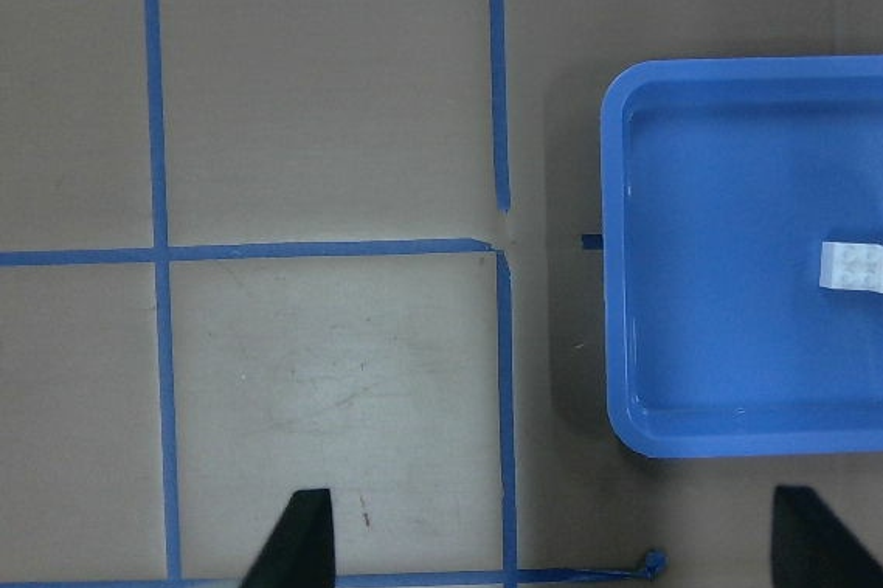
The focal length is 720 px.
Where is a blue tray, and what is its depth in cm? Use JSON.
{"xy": [742, 163], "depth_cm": 50.7}
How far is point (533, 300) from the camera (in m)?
0.51
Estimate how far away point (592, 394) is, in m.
0.51
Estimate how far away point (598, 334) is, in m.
0.51
